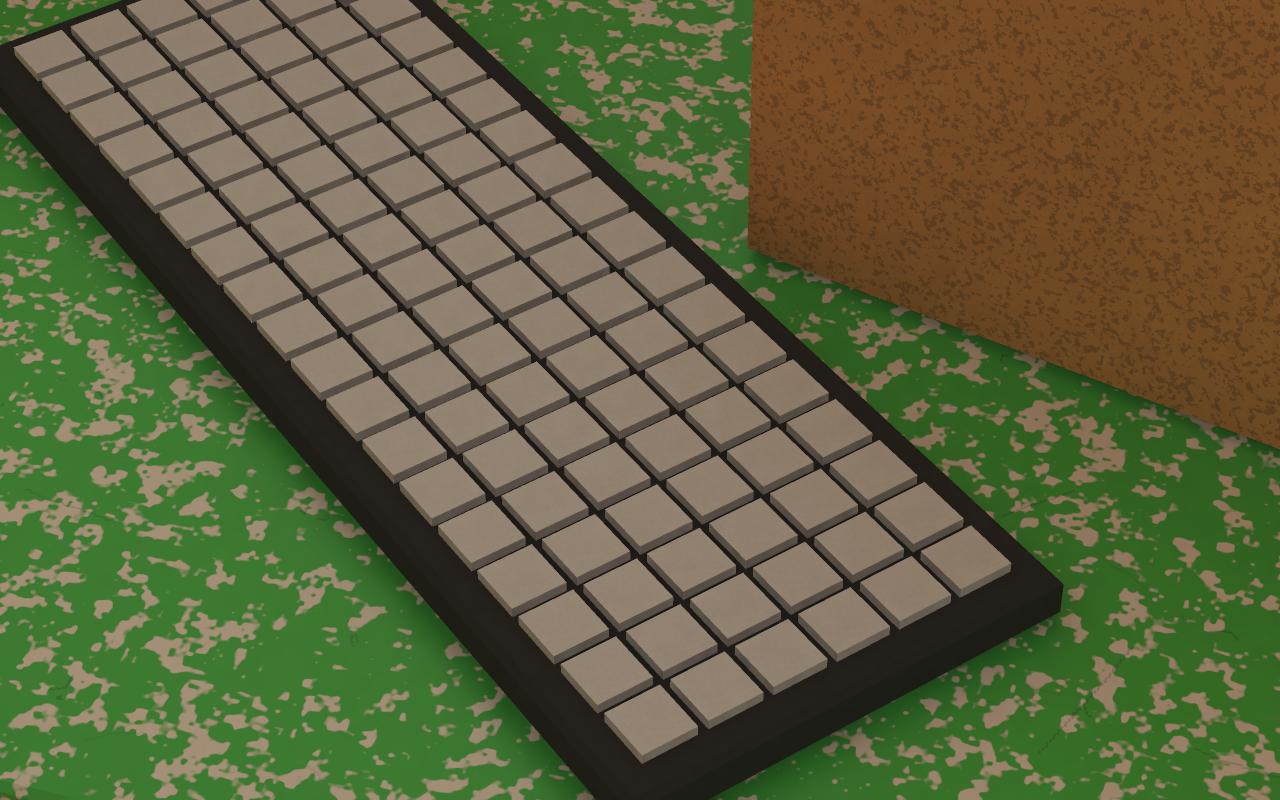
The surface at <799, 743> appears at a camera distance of 73 cm.
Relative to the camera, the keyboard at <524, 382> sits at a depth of 80 cm.
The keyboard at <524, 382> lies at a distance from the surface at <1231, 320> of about 19 cm.
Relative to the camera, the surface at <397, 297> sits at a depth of 83 cm.
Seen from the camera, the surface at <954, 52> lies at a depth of 78 cm.
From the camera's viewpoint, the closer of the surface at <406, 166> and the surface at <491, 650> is the surface at <491, 650>.
